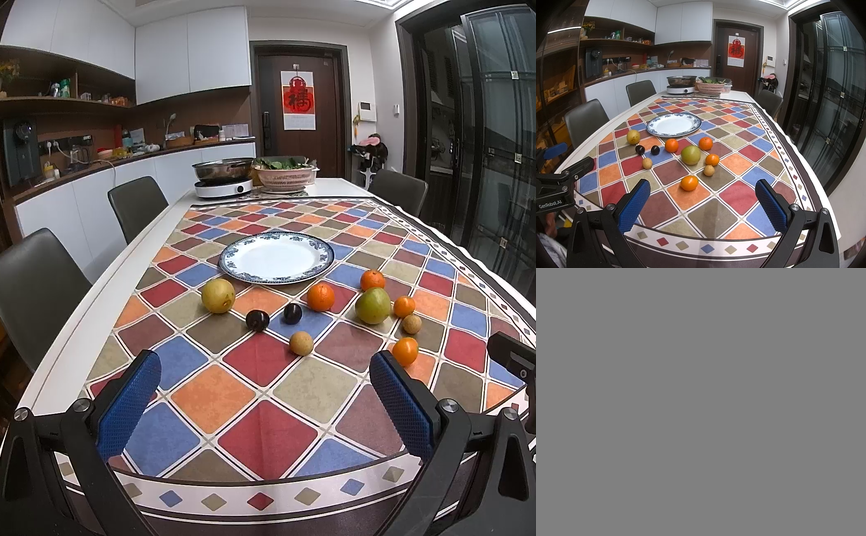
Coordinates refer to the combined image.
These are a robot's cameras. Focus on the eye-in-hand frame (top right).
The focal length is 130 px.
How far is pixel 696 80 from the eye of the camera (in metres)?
1.032

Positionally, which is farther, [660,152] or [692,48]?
[692,48]

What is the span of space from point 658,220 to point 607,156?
0.893 ft

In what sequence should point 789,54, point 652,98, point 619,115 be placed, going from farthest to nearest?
point 789,54
point 652,98
point 619,115

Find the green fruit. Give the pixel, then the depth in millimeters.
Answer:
(690,154), 290 millimeters

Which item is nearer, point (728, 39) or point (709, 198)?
point (709, 198)

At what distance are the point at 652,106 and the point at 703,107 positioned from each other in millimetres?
316

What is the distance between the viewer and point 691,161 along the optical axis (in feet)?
0.963

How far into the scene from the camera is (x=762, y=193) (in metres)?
0.093

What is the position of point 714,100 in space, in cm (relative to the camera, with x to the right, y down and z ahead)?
(8.0, -29.3, 86.1)

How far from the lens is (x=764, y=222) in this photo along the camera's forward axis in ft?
0.601

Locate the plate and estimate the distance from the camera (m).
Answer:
[673, 124], 0.497 m

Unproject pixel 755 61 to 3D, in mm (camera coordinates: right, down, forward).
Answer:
(1050, -1615, 2018)

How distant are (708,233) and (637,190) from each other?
0.512 feet

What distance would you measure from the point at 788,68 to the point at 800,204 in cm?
204.4

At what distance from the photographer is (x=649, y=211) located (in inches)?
7.79

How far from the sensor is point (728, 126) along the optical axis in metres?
0.510

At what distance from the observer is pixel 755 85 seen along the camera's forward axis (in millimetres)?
2185

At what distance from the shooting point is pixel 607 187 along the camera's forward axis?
225mm
